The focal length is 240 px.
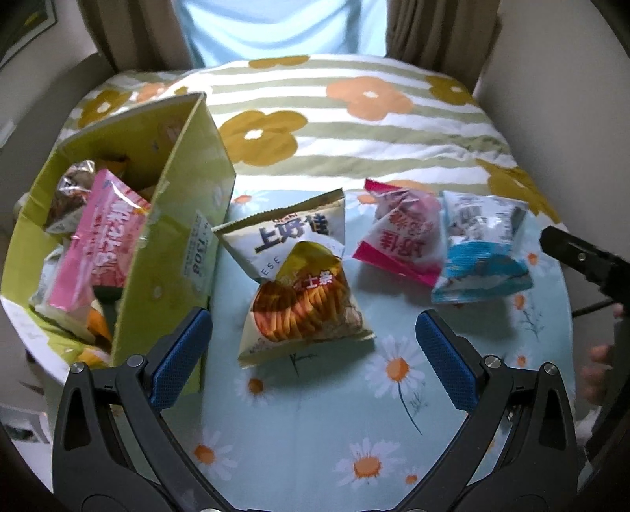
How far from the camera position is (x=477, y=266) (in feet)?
0.584

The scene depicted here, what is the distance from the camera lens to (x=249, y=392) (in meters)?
0.181

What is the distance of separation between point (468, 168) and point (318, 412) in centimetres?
60.3

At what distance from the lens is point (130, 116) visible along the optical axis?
0.593 ft

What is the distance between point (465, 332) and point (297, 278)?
17.9 centimetres

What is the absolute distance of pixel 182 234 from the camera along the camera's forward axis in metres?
0.158

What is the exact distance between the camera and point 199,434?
15.7 centimetres

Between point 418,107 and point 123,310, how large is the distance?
2.865 feet

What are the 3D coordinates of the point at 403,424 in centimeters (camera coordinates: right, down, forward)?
(8.0, 16.6, 16.2)

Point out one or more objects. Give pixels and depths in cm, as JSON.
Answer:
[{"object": "white-and-yellow chip bag", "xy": [303, 292], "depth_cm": 17.7}, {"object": "pink bag", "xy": [402, 232], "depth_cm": 21.2}, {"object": "round table", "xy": [315, 433], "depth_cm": 16.2}, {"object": "yellow-green cardboard box", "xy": [181, 221], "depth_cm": 15.5}, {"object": "blue bag", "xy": [480, 252], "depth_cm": 17.7}]

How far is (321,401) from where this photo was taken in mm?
177

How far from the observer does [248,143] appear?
0.595 metres

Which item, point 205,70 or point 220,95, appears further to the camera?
point 205,70

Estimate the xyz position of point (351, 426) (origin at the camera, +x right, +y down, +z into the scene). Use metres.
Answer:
(0.032, 0.162, 0.165)

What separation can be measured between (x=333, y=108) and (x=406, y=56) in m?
0.687

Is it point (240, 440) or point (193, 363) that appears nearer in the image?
point (193, 363)

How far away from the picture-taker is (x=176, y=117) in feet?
0.629

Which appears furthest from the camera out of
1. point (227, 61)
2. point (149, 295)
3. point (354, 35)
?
point (227, 61)
